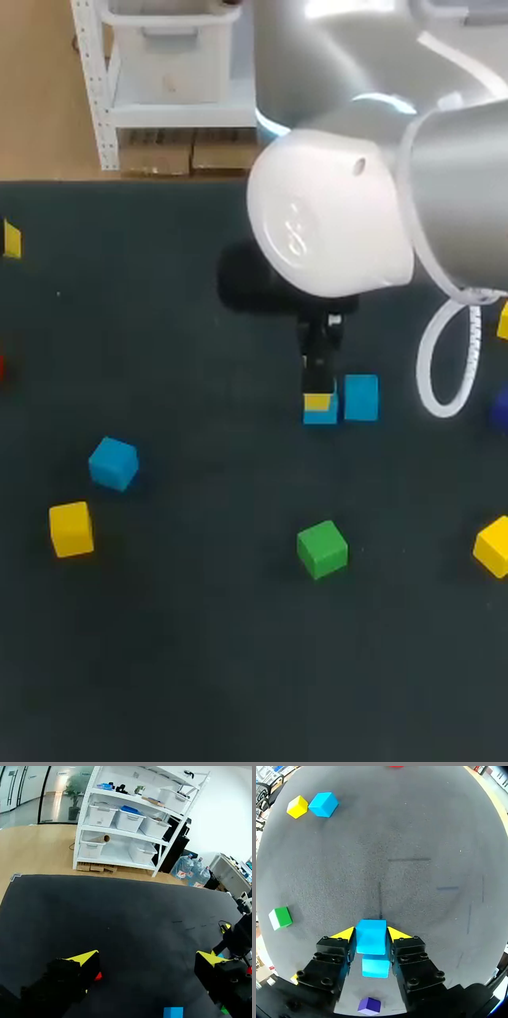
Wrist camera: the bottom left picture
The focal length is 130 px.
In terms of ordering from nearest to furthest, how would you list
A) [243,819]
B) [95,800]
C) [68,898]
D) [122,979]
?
[122,979], [68,898], [95,800], [243,819]

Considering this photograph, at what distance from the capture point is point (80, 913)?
314mm

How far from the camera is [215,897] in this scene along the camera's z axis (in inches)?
24.09

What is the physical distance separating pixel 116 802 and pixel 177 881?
1.521 metres

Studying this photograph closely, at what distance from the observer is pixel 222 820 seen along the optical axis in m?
1.834

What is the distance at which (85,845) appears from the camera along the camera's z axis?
54.66 inches

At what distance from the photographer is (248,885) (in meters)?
1.687

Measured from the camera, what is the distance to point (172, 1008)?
172 millimetres

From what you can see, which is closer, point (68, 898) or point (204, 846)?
point (68, 898)

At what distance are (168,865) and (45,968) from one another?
2.056 meters

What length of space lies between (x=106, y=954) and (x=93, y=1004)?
11.4 centimetres

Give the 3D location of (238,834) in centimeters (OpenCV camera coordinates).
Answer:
(246.0, -143.8, 198.7)

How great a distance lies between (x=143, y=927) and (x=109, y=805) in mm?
1439

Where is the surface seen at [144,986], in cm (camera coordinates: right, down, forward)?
(3.2, 19.7, 22.3)

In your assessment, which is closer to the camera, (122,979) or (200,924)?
(122,979)

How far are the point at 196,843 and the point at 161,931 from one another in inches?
99.73

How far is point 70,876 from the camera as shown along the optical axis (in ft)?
1.296

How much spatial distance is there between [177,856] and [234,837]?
178.4 centimetres

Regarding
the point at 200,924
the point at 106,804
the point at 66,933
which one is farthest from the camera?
the point at 106,804

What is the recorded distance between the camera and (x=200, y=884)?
189.5cm

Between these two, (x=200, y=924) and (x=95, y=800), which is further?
(x=95, y=800)

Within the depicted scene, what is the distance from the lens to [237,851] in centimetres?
231.0

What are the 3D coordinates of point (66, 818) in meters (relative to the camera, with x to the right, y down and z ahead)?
(-1.418, -1.700, 2.501)
